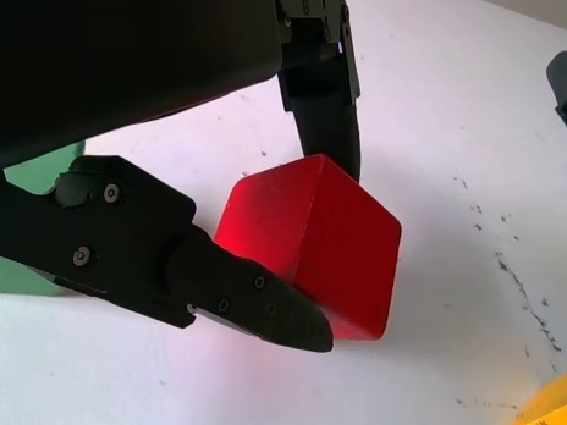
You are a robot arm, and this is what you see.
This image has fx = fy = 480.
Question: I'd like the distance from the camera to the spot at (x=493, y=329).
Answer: About 10.1 in

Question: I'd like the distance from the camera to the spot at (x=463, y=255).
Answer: About 11.0 in

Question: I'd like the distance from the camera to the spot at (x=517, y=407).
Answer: About 9.1 in

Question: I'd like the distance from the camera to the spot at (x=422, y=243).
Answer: About 10.6 in

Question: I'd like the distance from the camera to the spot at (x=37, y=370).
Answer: About 5.6 in

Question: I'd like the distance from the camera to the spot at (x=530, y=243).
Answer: About 12.5 in

